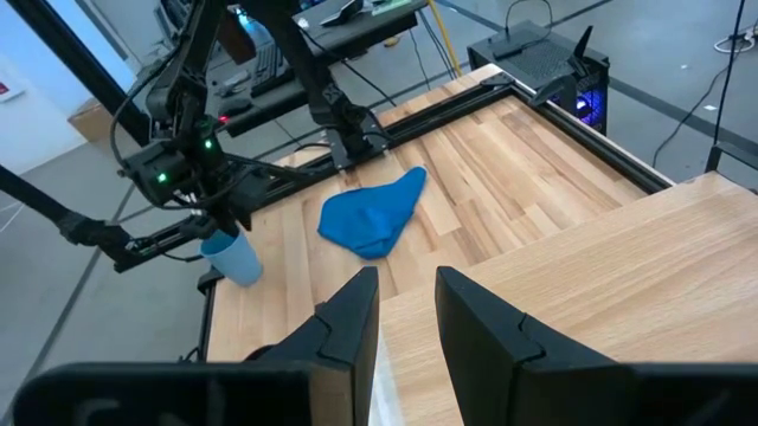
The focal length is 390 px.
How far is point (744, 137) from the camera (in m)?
1.57
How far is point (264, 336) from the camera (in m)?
0.61
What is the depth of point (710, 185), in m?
0.36
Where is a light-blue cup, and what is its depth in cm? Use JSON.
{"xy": [227, 250], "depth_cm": 65.2}
